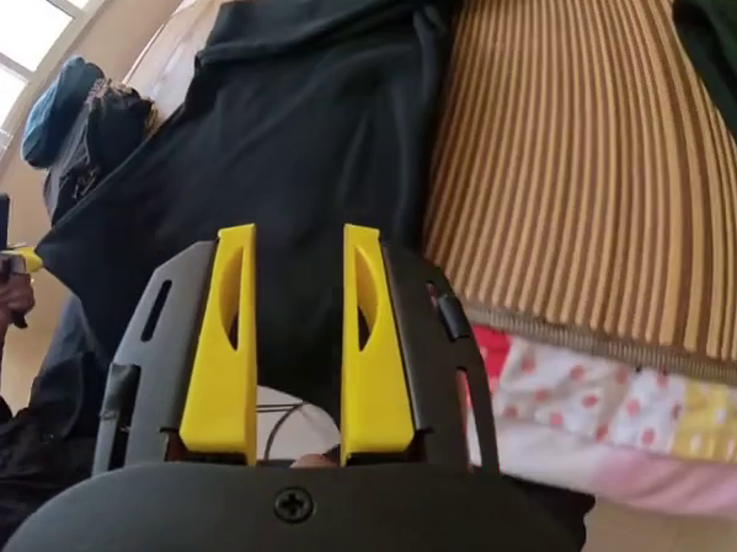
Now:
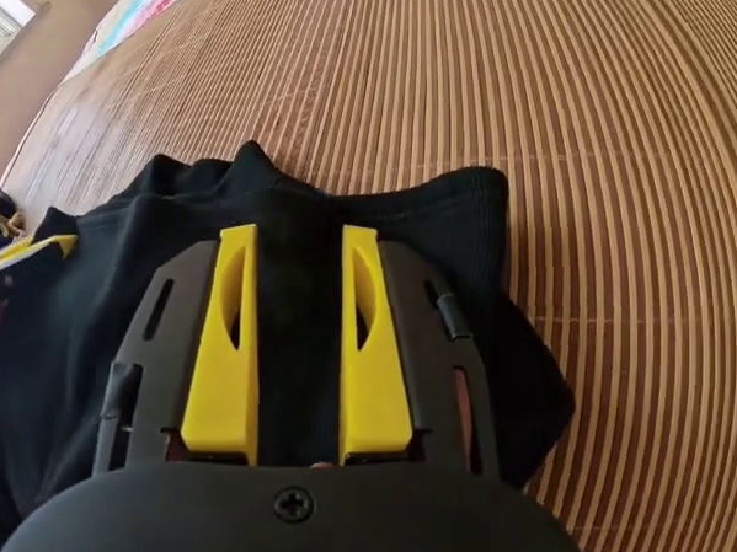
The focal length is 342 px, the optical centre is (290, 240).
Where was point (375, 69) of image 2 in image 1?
out of view
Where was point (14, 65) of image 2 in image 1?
[123, 4]
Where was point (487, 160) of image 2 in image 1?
[480, 0]
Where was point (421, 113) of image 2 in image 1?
out of view
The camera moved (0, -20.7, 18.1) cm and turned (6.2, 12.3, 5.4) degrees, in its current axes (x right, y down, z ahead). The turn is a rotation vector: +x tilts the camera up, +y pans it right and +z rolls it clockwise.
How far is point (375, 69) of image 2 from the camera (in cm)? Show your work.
Match in image 1: out of view, so can't triangulate
Depth by eye ≈ 27.6 cm
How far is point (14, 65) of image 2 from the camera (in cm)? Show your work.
Match in image 1: (123, 4)
Lens distortion: too large to triangulate
Depth by eye ≈ 132.9 cm
